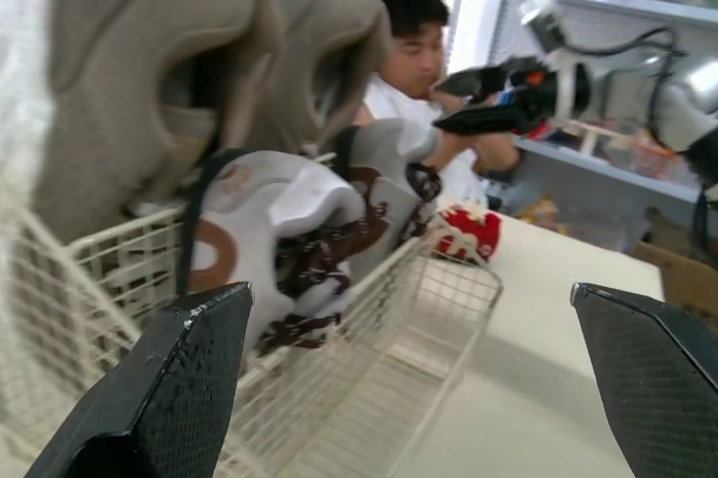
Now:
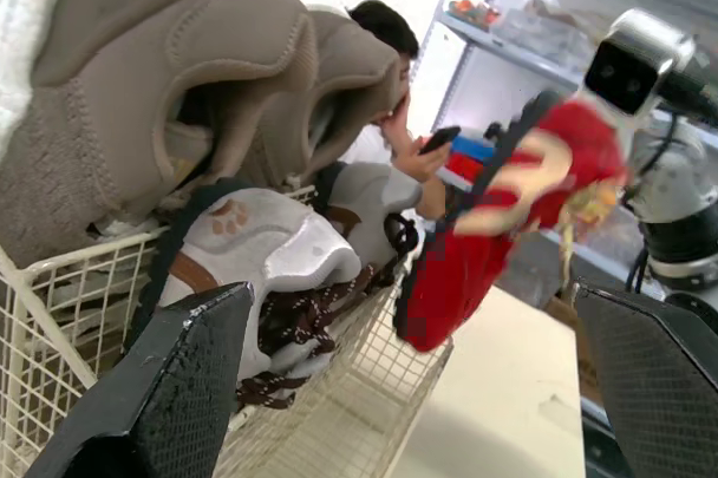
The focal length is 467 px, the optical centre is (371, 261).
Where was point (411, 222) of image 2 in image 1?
[433, 169]
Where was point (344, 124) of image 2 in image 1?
[351, 86]
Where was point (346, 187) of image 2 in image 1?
[363, 146]
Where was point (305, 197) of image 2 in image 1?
[326, 163]
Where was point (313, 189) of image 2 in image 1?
[335, 156]
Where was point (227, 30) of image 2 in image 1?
[189, 4]
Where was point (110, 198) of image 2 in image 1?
[128, 178]
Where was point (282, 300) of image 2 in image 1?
[293, 245]
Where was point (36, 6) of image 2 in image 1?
[41, 23]
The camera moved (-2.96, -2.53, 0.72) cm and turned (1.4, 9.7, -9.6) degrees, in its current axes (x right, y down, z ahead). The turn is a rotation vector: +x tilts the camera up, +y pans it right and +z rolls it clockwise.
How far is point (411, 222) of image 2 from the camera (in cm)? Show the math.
In image 1: (433, 169)
Lens distortion: small
Without the rotation = (433, 169) rotated by (-1.4, -9.7, 9.6) degrees = (367, 187)
Parallax in x = 367 − 411 = -44 px
Pixels from centre = 367 − 371 = -4 px
Depth = (focal length × move right − pixels from centre × move ahead) / parallax = (467 × (-2.96) − (-4) × 0.72) / (-44) = (-1382.32 − (-2.88)) / (-44) = -1379.44 / (-44) = 31.4 cm
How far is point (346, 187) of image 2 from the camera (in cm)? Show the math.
In image 1: (363, 146)
Lens distortion: small
Without the rotation = (363, 146) rotated by (-1.4, -9.7, 9.6) degrees = (302, 150)
Parallax in x = 302 − 346 = -44 px
Pixels from centre = 302 − 371 = -69 px
Depth = (focal length × move right − pixels from centre × move ahead) / parallax = (467 × (-2.96) − (-69) × 0.72) / (-44) = (-1382.32 − (-49.68)) / (-44) = -1332.64 / (-44) = 30.3 cm
